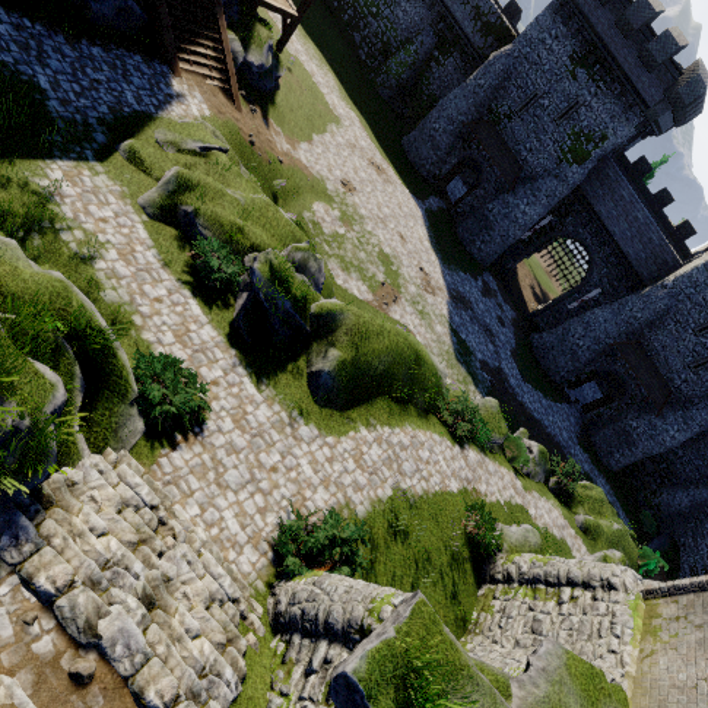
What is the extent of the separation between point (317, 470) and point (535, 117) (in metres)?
32.1

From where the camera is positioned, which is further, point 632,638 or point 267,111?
point 267,111

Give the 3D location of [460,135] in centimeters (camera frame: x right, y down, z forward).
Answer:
(829, -1684, 3688)

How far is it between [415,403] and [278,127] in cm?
1758

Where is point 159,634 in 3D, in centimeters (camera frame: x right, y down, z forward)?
(-304, 442, 719)

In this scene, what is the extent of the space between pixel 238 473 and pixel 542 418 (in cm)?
2610

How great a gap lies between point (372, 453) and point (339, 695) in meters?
8.46

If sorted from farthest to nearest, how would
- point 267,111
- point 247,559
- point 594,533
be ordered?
point 267,111 > point 594,533 > point 247,559

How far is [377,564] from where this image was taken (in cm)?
1249

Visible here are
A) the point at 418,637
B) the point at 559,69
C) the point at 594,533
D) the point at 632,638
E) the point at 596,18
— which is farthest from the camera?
the point at 559,69

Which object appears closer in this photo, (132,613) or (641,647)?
(132,613)

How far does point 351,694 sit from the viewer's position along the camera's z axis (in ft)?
20.4

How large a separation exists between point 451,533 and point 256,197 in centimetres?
1359

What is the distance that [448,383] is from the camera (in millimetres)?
24985

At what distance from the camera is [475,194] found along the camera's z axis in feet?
123

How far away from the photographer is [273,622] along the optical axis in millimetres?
9587

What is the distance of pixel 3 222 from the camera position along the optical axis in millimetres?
11604

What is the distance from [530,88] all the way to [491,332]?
56.7 feet

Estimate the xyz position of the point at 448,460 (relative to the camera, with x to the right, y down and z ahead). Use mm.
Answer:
(3586, 4038, 17318)

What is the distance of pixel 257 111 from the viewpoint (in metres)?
23.8

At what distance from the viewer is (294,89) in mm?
30080

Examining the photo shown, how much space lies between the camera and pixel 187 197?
14995mm

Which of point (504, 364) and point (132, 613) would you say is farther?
point (504, 364)
